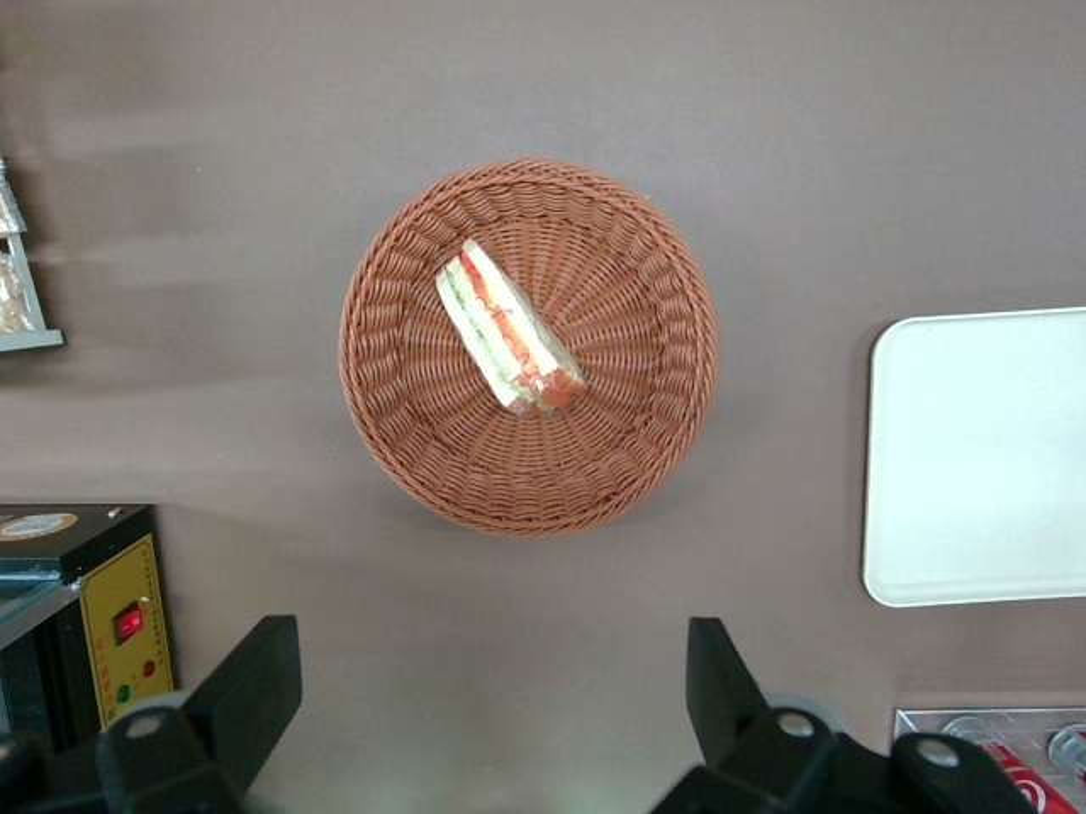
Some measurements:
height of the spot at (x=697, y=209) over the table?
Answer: Approx. 0.0 cm.
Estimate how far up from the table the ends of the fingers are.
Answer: Approx. 41.5 cm.
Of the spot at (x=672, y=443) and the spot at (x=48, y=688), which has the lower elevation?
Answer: The spot at (x=672, y=443).
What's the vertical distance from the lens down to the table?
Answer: Approx. 56.4 cm.
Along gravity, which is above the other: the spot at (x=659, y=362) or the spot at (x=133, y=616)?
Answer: The spot at (x=133, y=616).
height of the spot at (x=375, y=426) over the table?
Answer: Approx. 5.0 cm.
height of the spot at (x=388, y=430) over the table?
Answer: Approx. 4.1 cm.
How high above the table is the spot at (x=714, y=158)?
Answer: Approx. 0.0 cm.
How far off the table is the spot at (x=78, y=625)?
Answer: Approx. 11.8 cm.
